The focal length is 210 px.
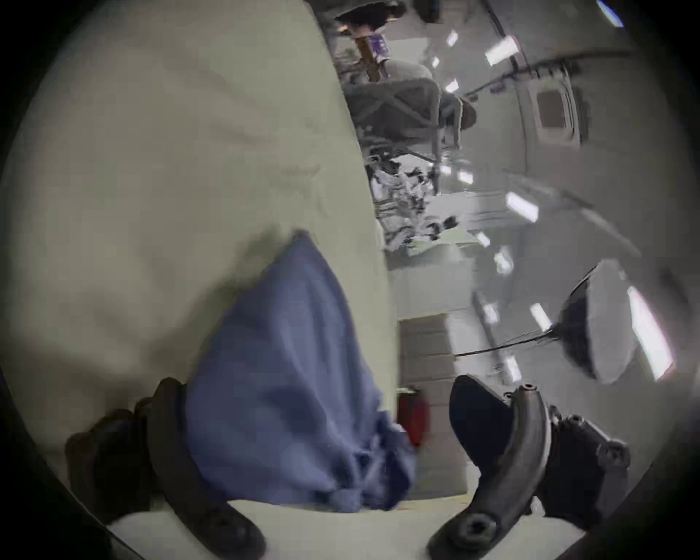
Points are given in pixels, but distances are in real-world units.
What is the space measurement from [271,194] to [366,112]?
1100mm

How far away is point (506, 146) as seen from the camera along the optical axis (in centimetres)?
447.6

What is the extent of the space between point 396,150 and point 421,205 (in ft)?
6.231

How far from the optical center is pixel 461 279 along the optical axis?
3.269 metres

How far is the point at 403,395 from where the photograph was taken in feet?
2.819

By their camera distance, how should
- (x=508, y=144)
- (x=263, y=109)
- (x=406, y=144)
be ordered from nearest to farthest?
(x=263, y=109) < (x=406, y=144) < (x=508, y=144)

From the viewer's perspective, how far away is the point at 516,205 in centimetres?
343.8

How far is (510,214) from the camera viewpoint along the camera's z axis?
5005mm

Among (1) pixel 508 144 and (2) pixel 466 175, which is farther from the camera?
(2) pixel 466 175

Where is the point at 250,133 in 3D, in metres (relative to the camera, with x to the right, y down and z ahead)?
(-0.072, -0.107, 0.114)

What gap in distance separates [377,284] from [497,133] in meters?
7.876

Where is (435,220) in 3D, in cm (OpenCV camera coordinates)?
(129.4, -91.6, 290.8)

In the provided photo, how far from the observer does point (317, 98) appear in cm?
28.4

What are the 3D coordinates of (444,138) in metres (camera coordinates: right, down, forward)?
(0.475, -0.713, 0.814)

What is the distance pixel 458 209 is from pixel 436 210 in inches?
26.35

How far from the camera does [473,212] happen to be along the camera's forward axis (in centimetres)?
532.5

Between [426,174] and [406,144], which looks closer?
[406,144]

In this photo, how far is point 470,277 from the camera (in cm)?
320.8

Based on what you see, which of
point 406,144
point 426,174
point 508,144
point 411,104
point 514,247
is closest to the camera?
point 411,104

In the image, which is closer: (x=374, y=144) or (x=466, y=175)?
(x=374, y=144)

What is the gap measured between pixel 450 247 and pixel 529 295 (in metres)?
4.705

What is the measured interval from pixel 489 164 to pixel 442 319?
24.826 feet

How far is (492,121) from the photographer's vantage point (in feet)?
14.805
